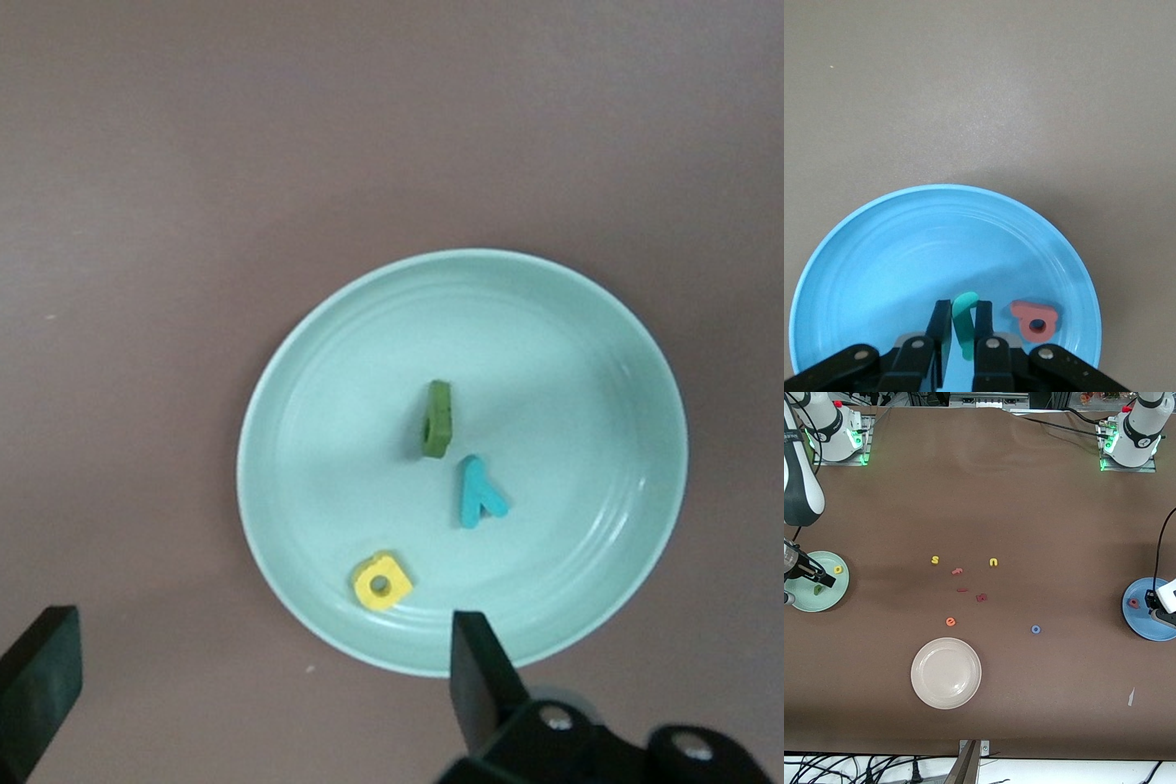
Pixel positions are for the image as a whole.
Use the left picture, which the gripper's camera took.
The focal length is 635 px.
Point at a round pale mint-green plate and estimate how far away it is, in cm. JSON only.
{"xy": [310, 394], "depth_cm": 28.7}
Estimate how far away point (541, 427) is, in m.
0.295
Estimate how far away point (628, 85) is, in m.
0.266
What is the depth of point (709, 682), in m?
0.328
